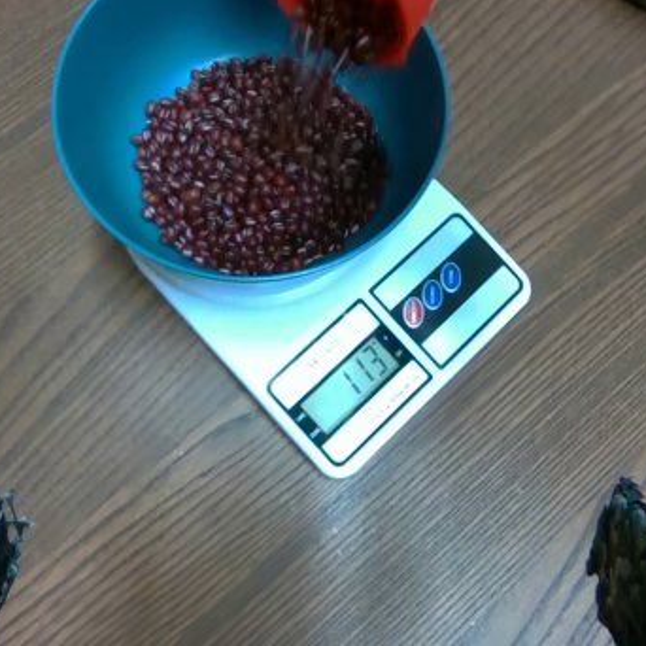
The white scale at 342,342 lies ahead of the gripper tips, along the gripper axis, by 202 millimetres.
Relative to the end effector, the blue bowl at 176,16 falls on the left.
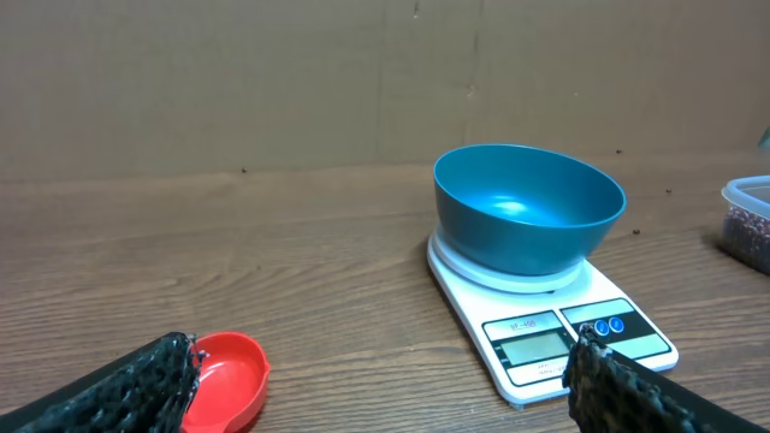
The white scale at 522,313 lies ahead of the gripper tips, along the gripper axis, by 181 millimetres.
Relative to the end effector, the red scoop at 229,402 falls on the left.
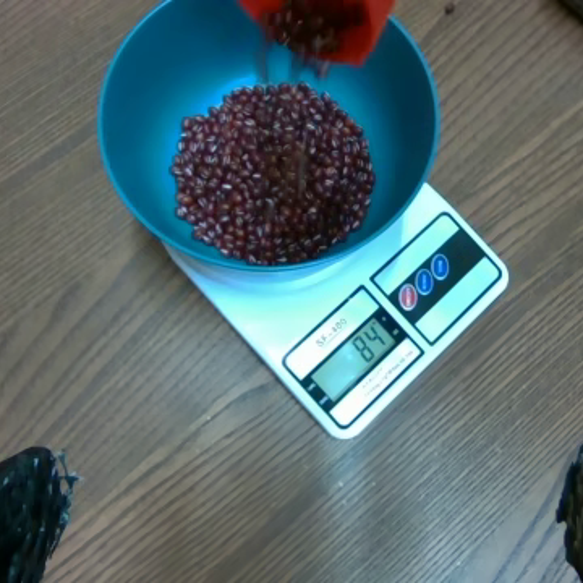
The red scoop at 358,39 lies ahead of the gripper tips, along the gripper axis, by 133 millimetres.
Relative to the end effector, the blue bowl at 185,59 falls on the left.
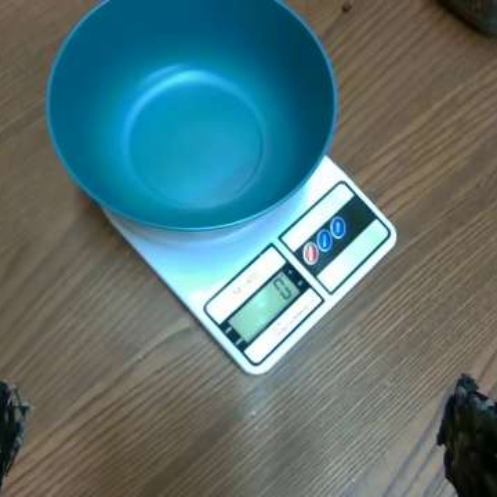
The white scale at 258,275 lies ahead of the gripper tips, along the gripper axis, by 202 millimetres.
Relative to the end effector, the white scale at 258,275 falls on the right.
